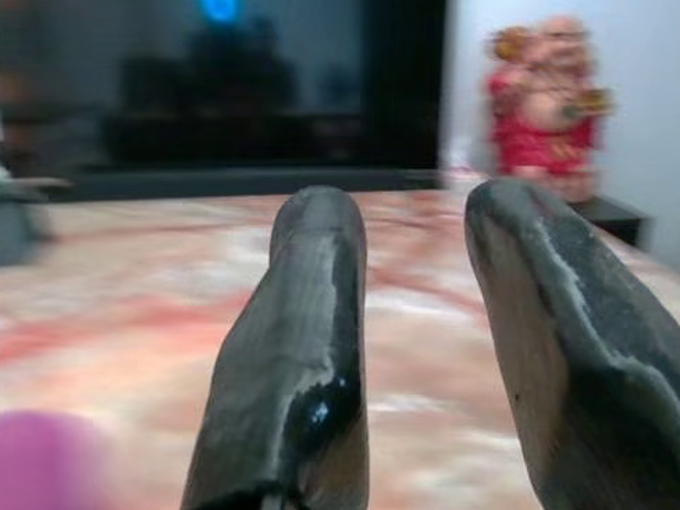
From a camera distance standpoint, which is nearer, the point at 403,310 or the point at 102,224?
the point at 403,310

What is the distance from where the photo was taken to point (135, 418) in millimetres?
354

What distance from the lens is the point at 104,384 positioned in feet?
1.282

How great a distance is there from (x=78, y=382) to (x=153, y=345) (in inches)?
2.43

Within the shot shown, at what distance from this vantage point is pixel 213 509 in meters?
0.072

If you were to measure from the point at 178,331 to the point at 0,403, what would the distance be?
0.422 feet

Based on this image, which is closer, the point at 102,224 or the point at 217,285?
the point at 217,285

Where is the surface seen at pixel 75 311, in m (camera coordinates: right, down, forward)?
(-0.230, 0.049, 0.493)

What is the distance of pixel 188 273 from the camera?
1.875 ft

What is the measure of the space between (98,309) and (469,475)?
0.352 meters

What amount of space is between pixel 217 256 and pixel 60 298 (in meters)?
0.160

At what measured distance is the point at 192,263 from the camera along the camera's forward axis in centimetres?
59.8

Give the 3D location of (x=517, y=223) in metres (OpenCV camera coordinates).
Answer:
(0.026, -0.005, 0.080)

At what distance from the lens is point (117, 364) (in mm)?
412

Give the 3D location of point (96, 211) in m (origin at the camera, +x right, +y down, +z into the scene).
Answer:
(-0.355, -0.064, 0.822)

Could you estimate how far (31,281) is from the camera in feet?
1.828

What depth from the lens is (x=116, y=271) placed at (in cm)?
57.6

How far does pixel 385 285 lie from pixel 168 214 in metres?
0.412

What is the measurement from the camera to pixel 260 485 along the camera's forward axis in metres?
0.071

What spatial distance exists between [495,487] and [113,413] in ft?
0.772
